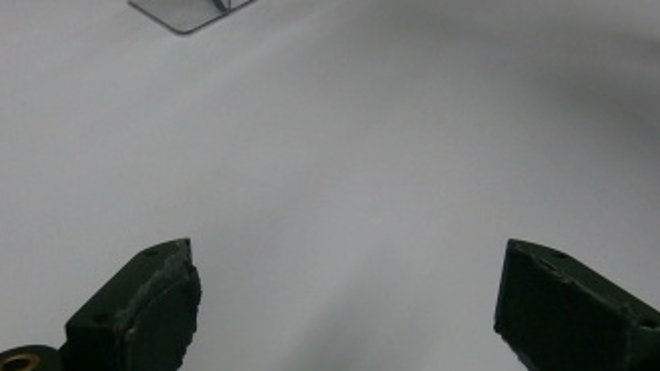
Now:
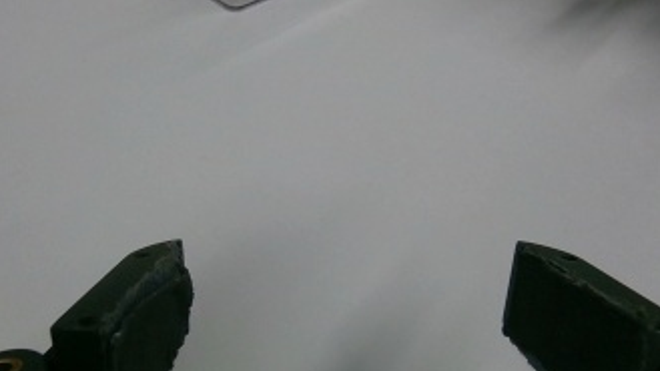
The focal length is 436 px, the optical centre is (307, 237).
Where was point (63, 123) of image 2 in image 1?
[5, 179]
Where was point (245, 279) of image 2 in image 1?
[213, 346]
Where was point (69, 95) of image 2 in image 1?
[10, 145]
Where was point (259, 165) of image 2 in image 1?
[220, 214]
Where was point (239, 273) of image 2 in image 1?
[207, 339]
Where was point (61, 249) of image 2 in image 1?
[14, 329]
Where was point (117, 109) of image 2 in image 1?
[64, 158]
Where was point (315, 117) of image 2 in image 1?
[276, 154]
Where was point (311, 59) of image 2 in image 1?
[268, 87]
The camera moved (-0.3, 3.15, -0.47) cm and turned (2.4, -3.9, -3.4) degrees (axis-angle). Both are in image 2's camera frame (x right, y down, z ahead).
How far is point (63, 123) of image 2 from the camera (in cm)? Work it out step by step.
Same point in image 1: (5, 179)
Lens distortion: small
Without the rotation = (5, 179) rotated by (-2.4, 3.9, 3.4) degrees = (52, 183)
Shift in y = 183 - 123 = 60 px
Pixels from centre = 183 - 237 = -54 px
Depth = (focal length × move down - pixels from centre × move ahead) / shift = (436 × 3.15 - (-54) × (-0.47)) / 60 = (1373.4 - 25.38) / 60 = 1348.02 / 60 = 22.5 cm
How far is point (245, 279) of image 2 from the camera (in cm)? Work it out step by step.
Same point in image 1: (213, 346)
Lens distortion: small
Without the rotation = (213, 346) rotated by (-2.4, 3.9, 3.4) degrees = (236, 359)
Shift in y = 359 - 279 = 80 px
Pixels from centre = 359 - 237 = 122 px
Depth = (focal length × move down - pixels from centre × move ahead) / shift = (436 × 3.15 - 122 × (-0.47)) / 80 = (1373.4 - (-57.34)) / 80 = 1430.74 / 80 = 17.9 cm
